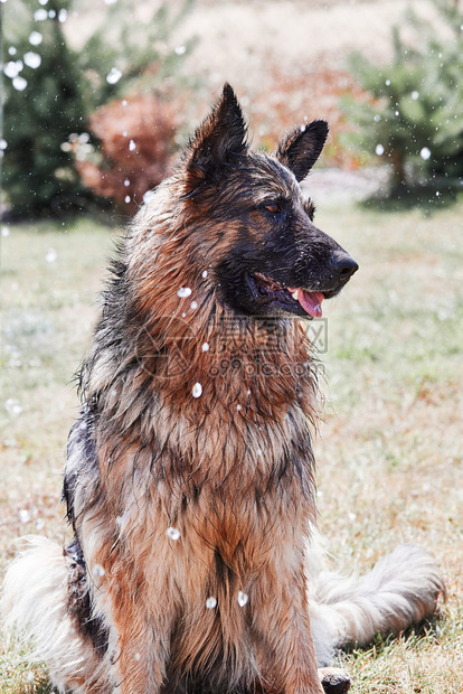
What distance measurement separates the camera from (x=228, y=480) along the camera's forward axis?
2.84 metres

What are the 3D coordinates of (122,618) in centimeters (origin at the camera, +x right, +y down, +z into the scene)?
(-43, 106, 285)

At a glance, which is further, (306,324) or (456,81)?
(456,81)

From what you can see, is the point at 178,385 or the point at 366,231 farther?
the point at 366,231

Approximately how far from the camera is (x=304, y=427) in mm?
3029

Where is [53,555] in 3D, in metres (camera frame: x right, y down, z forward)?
(-0.84, 0.99, 3.45)

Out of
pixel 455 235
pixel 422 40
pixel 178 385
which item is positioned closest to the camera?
pixel 178 385

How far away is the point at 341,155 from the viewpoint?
13227 millimetres

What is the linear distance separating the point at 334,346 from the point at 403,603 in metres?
4.09

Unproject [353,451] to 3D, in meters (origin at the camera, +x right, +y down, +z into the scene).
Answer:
(0.93, 0.80, 5.55)

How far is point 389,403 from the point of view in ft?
20.8

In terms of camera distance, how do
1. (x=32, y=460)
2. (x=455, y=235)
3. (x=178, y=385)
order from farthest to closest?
(x=455, y=235), (x=32, y=460), (x=178, y=385)

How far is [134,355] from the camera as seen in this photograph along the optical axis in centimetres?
284

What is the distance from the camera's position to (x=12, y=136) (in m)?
12.4

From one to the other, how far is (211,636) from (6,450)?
315cm

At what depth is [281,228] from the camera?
9.45 ft

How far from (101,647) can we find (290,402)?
51.8 inches

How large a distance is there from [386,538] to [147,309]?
240 centimetres

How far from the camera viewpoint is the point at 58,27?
12320mm

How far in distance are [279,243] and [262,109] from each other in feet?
40.7

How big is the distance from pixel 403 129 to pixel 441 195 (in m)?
1.24

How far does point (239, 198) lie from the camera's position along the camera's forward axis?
2.80 m
